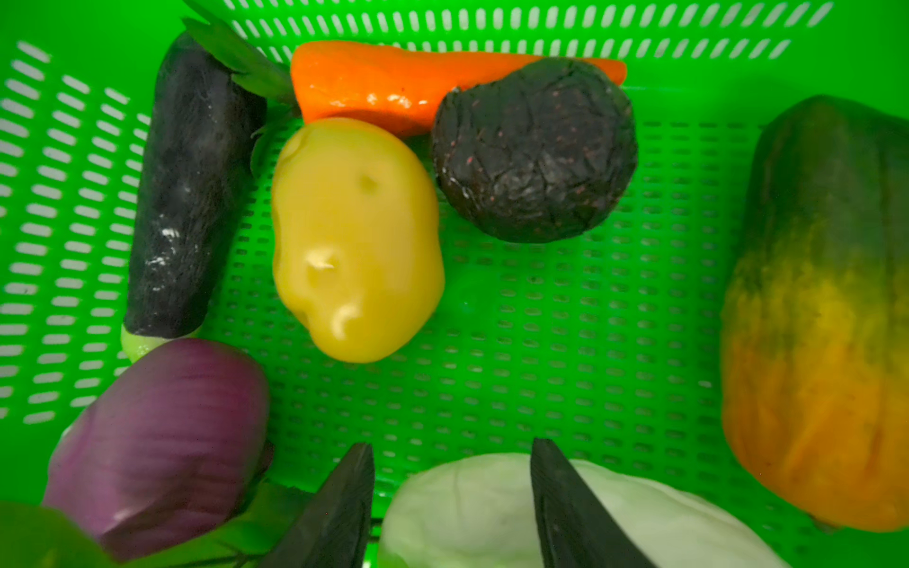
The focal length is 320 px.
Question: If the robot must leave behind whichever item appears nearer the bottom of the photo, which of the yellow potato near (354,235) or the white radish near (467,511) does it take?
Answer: the yellow potato

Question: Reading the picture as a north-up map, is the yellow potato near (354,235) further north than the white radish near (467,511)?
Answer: yes

